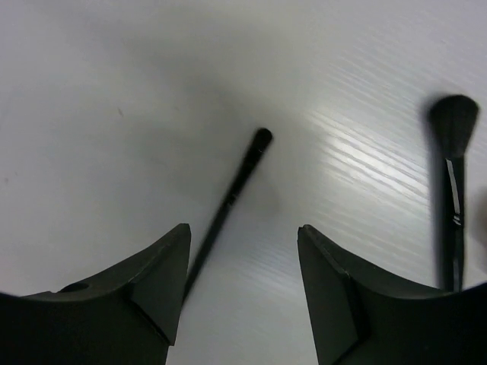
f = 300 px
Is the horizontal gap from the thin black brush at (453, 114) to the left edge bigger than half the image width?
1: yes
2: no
1
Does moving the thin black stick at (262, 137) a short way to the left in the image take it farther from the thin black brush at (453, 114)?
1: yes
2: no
1
